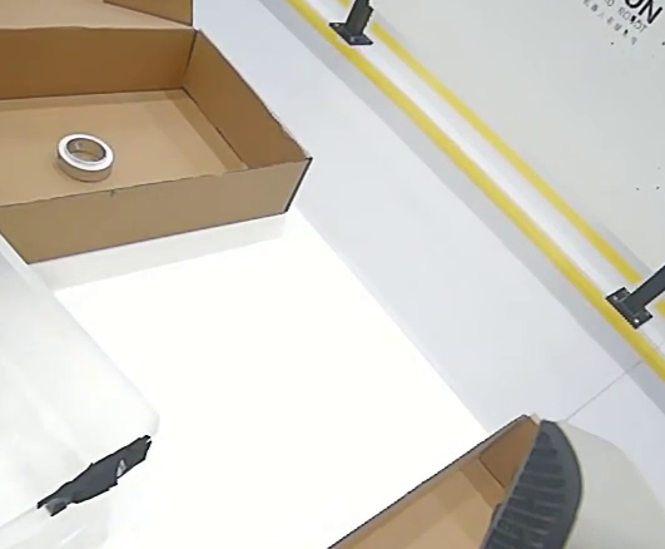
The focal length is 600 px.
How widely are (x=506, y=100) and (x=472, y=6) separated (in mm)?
312

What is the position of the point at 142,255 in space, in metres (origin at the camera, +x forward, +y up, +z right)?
(0.521, 0.015, -0.168)

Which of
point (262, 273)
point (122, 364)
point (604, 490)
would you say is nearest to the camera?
point (604, 490)

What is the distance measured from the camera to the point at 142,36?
64.4 centimetres

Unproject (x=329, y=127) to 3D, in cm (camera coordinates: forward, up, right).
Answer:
(196.0, 43.3, -2.2)

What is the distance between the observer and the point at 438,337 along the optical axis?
1573 mm

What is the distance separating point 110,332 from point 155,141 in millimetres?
254

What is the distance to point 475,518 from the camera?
1.543ft

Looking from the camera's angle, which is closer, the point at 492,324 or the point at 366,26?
the point at 492,324

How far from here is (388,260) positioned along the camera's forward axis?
1677mm

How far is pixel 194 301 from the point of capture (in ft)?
1.660

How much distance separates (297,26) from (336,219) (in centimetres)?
91.0

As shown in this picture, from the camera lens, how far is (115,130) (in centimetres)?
61.4

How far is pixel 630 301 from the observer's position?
77.06 inches

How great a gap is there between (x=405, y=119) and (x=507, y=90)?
325 mm

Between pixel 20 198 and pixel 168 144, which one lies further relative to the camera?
pixel 168 144

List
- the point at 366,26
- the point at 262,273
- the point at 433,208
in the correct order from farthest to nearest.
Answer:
the point at 366,26 → the point at 433,208 → the point at 262,273

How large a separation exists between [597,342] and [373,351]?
1482 millimetres

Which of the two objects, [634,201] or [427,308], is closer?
[427,308]

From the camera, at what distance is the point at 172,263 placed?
52.6cm

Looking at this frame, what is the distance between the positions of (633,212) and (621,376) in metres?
0.506

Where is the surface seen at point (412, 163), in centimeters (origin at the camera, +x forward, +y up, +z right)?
(202.7, 32.9, 23.6)

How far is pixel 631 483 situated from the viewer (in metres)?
0.089
